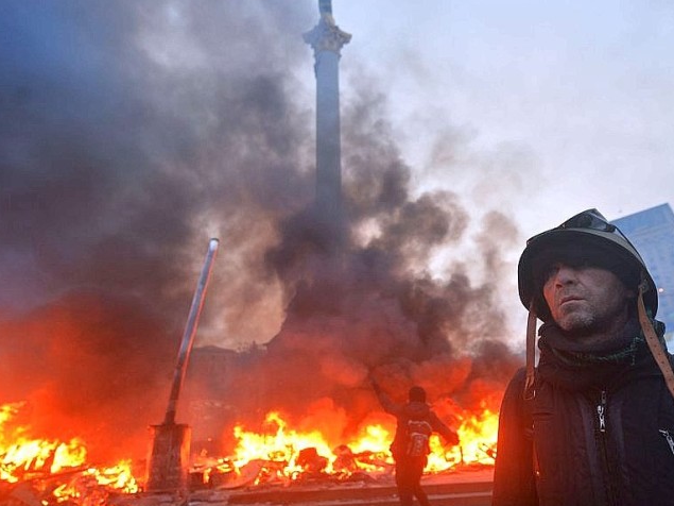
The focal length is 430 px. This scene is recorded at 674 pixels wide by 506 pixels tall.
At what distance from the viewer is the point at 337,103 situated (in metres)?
36.0

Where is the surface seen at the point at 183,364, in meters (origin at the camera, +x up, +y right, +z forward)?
(-3.68, -5.06, 14.31)

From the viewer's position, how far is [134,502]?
9748mm

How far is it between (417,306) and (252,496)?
51.5 ft

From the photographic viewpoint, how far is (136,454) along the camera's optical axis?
20035mm

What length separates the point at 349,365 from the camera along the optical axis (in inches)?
776

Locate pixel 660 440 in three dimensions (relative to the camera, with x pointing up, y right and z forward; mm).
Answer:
(-726, 1253, 1602)

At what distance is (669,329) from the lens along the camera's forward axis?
57.4m

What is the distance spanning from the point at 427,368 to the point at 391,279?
6518 millimetres

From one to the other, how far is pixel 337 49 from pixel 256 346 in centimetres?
2684

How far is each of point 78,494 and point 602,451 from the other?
10.6 m

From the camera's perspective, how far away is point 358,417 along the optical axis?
18.8m

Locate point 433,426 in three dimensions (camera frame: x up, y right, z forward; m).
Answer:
(-3.09, 1.72, 7.51)

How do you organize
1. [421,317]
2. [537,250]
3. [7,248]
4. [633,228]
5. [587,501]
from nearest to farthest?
[587,501]
[537,250]
[7,248]
[421,317]
[633,228]

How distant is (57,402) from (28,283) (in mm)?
4934

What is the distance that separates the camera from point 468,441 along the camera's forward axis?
16688mm

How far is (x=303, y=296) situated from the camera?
24.7m

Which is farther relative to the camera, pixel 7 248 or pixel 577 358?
pixel 7 248

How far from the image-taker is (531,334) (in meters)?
2.19

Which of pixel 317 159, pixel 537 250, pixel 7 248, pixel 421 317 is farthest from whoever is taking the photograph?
pixel 317 159

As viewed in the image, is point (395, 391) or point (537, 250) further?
point (395, 391)

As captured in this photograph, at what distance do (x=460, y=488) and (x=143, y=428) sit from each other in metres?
16.7
